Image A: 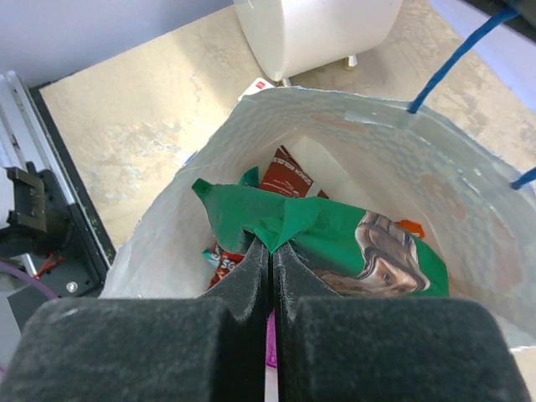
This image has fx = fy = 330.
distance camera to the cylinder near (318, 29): 400 mm.
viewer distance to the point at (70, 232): 460 mm.
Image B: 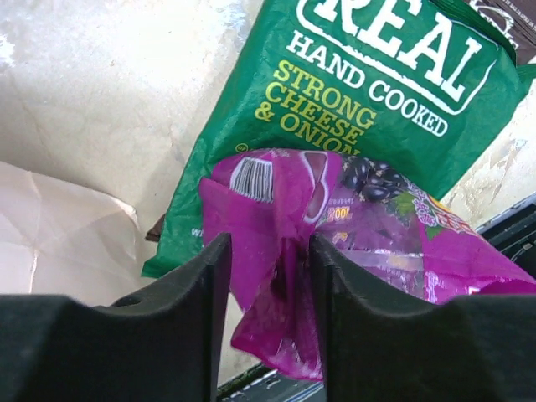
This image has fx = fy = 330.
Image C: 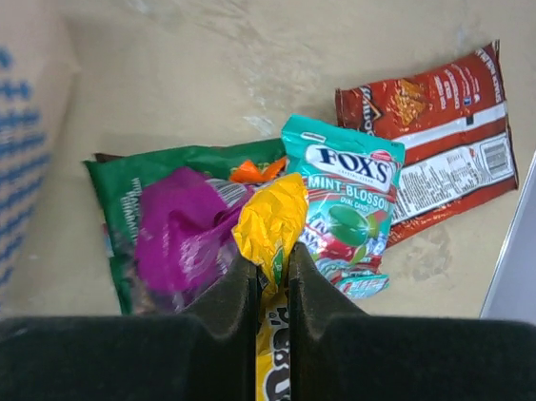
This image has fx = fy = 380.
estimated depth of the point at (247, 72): 378 mm.
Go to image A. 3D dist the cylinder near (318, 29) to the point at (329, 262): 354 mm.
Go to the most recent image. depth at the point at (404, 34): 406 mm.
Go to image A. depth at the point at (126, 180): 503 mm.
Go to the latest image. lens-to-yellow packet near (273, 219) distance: 131 mm.
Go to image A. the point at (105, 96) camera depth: 544 mm.
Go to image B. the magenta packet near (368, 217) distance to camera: 155 mm.
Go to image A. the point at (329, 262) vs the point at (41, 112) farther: The point at (41, 112).
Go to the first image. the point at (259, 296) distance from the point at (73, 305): 52 mm.
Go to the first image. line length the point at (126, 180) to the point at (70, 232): 106 mm.
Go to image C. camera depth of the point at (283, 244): 127 mm.
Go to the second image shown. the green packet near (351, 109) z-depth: 197 mm.
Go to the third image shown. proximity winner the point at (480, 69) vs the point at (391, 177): The point at (391, 177).
